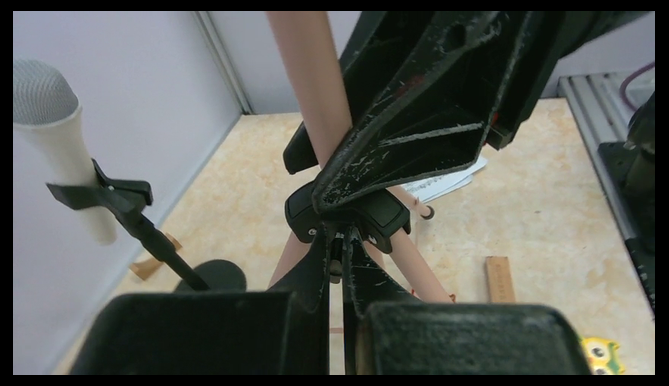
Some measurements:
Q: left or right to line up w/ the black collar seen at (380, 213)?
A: right
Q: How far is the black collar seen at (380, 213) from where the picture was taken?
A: 0.149 m
